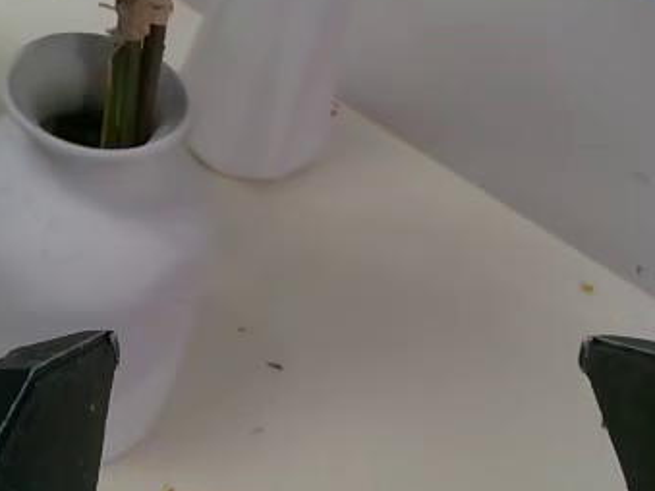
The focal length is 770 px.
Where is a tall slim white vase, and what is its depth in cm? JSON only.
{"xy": [263, 62], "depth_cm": 36.3}
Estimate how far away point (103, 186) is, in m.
0.200
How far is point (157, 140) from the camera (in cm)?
20.2
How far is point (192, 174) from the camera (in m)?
0.211
